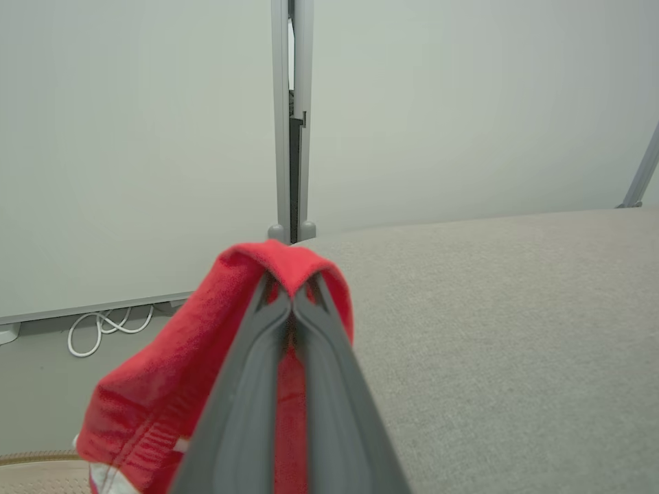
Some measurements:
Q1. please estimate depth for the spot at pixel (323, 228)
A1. About 848 mm from the camera.

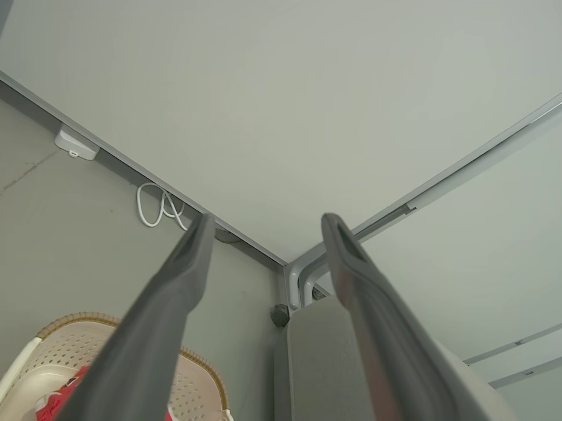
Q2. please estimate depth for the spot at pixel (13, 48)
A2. About 538 mm from the camera.

